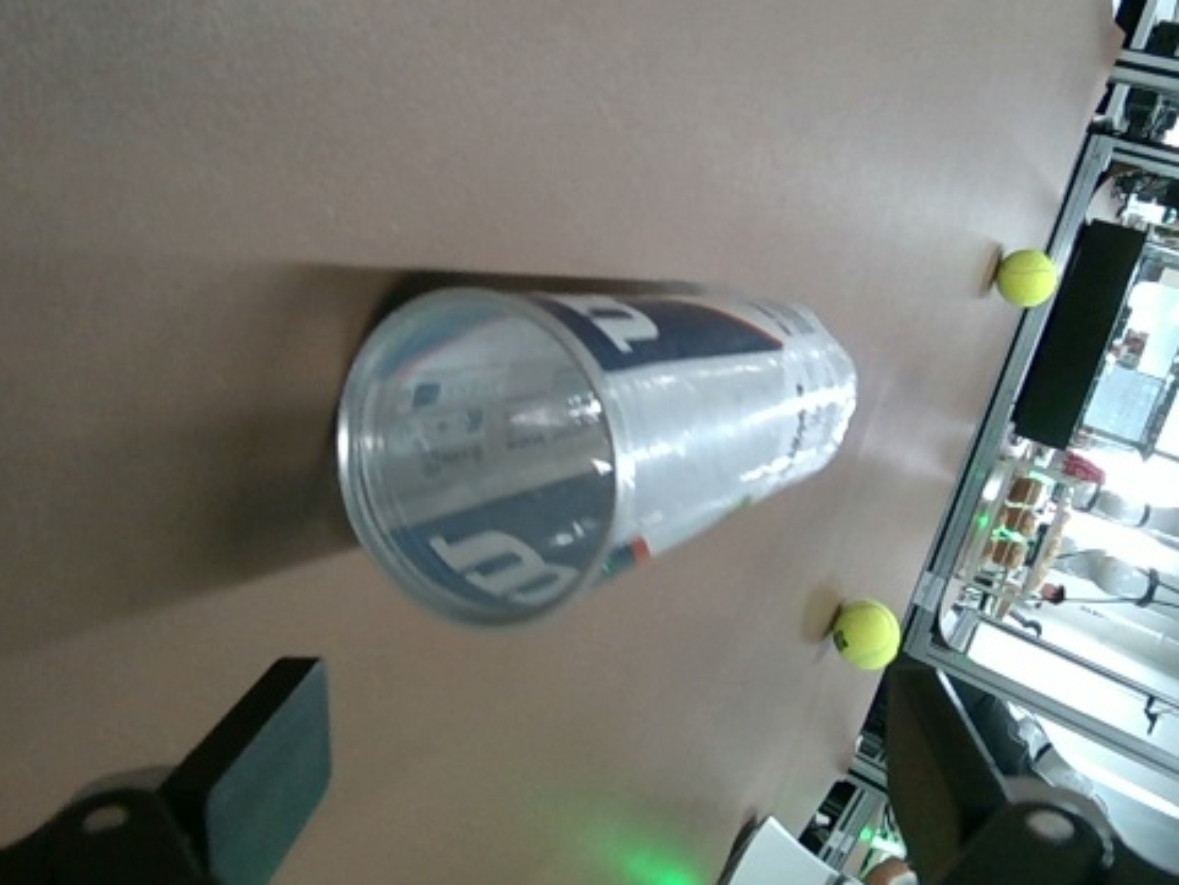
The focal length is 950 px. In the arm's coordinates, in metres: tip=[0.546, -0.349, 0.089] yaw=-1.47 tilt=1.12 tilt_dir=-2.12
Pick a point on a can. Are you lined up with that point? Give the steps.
Can: at (533, 442)
Going straight down, the gripper lands at: (237, 509)
Error right in the image ≈ 0.066 m
Error up in the image ≈ -0.021 m, after correcting for the viewing angle (in raw pixels, the point is above the landing spot)
Image right, in the arm's axes = (cos(yaw), sin(yaw)) = (cos(-1.47), sin(-1.47)) = (0.101, -0.995)
Image up, in the arm's axes = (-sin(yaw), cos(yaw)) = (0.995, 0.101)
Move = error right * image right + error up * image up = 0.066 * (0.101, -0.995) + (-0.021) * (0.995, 0.101) = (-0.014, -0.068) m
Target = tip + move = (0.546, -0.349) + (-0.014, -0.068) = (0.532, -0.417) m
Length of the move = sqrt((-0.014)^2 + (-0.068)^2) = 0.069 m
Lined up (within 0.02 m)? 0.069 >= 0.02, so no
